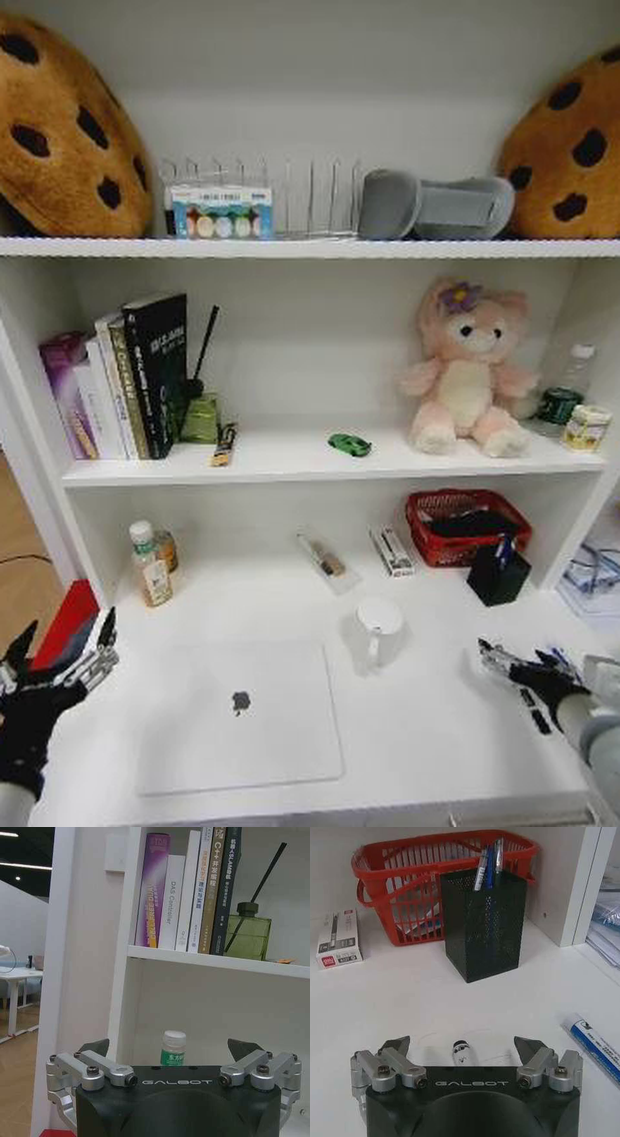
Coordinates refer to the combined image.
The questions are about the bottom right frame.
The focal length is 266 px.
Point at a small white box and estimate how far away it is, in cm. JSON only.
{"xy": [340, 938], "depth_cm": 38.2}
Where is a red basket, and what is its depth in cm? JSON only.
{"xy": [420, 879], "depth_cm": 31.4}
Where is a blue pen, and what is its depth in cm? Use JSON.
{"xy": [616, 1074], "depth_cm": 20.1}
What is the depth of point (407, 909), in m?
0.349
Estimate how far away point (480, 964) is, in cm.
30.8
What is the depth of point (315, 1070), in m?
0.236
